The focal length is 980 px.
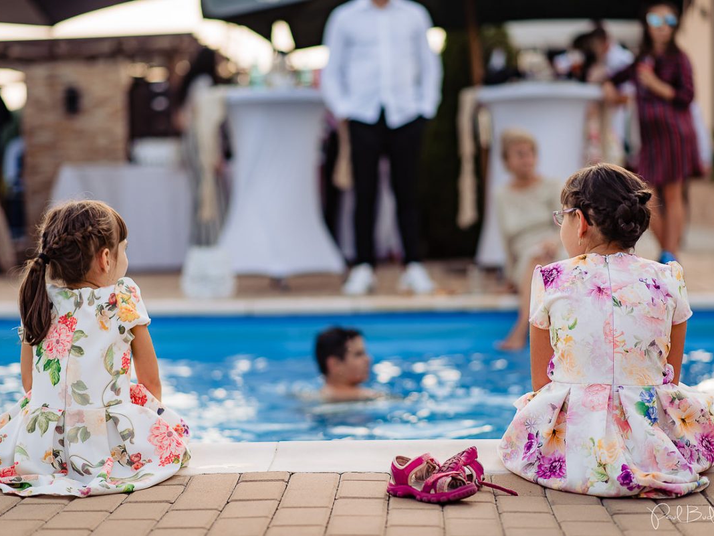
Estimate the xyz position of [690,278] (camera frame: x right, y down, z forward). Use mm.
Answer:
(2010, 65, 5941)

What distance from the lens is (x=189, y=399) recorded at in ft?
13.1

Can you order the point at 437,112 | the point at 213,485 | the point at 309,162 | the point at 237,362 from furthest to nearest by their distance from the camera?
the point at 437,112, the point at 309,162, the point at 237,362, the point at 213,485

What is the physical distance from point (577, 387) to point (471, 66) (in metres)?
5.22

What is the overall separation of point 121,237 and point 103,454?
51cm

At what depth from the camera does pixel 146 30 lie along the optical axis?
10.1 metres

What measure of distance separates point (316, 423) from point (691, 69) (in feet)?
11.0

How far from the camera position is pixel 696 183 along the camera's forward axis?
1289cm

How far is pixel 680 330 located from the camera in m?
2.31

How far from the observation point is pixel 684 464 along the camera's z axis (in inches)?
84.7

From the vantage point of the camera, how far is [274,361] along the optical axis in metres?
4.74

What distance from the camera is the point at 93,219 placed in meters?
2.27

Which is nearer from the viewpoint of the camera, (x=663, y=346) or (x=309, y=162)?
(x=663, y=346)

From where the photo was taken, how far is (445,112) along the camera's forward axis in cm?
709

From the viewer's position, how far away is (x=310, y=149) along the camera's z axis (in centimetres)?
588

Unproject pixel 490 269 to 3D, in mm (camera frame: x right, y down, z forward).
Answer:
(890, 9, 6562)

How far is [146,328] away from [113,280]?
0.15 m

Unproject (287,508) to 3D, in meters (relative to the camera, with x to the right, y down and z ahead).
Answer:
(-0.14, 0.49, 2.02)

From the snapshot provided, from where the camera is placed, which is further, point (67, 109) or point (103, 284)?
point (67, 109)

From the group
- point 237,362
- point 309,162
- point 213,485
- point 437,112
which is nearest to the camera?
point 213,485

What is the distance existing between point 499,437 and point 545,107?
318 cm

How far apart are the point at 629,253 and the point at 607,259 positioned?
0.25 feet

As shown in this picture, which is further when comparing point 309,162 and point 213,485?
point 309,162
